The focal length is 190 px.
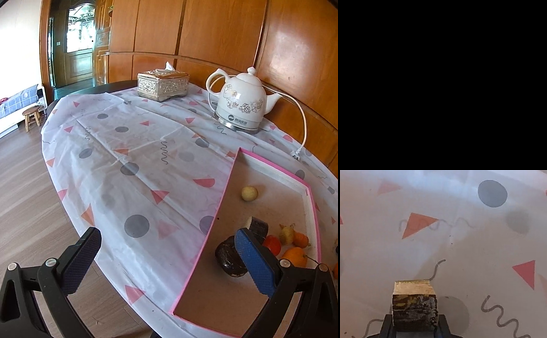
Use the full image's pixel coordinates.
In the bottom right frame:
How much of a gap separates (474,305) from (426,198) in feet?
0.356

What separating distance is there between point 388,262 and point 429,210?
64 mm

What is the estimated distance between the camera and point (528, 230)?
0.579ft

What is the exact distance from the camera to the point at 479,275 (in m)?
0.149

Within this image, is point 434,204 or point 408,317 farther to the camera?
point 434,204

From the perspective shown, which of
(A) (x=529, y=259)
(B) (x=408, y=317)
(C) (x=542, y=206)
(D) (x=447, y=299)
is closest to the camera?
(B) (x=408, y=317)

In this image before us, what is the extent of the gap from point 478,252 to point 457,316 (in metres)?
0.056

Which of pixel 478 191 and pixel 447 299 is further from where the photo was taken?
pixel 478 191

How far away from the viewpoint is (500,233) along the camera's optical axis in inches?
6.73

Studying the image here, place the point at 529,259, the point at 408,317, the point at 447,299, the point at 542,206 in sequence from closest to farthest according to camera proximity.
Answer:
the point at 408,317, the point at 447,299, the point at 529,259, the point at 542,206

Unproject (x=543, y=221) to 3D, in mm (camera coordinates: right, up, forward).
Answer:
(106, 35, 181)

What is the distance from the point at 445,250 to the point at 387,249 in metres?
0.046

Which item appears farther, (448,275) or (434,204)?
(434,204)

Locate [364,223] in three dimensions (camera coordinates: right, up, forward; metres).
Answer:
(-0.070, 0.028, 0.160)

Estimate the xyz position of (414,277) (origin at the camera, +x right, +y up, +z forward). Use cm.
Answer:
(-2.2, -1.7, 14.1)

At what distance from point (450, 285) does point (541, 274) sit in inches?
3.33

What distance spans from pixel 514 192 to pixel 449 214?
76 millimetres

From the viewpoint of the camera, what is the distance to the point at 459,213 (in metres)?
0.176

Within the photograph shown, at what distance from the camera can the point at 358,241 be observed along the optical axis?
150 mm

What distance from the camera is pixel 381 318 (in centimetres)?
12.2

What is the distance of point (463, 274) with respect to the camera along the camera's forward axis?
14.7 centimetres

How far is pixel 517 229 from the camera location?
176mm

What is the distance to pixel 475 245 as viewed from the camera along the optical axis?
16.1 centimetres
